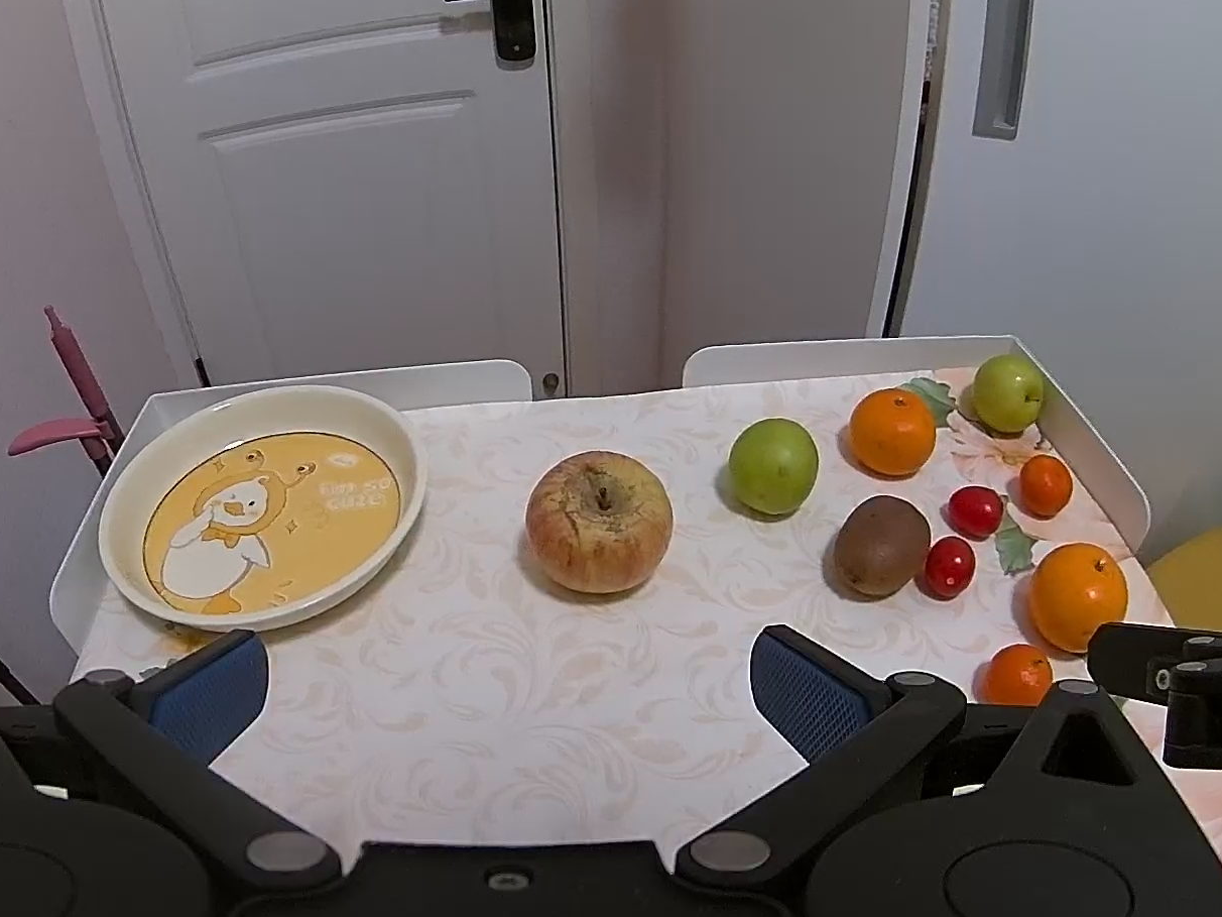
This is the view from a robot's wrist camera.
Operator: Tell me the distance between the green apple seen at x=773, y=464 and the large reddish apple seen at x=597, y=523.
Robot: 11.4 centimeters
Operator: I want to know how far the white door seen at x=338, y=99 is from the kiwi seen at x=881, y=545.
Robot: 114.6 centimeters
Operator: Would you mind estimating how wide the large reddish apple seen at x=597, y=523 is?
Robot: 7.2 centimeters
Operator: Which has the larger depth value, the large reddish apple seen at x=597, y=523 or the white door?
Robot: The white door
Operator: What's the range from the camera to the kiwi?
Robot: 35.5 centimeters
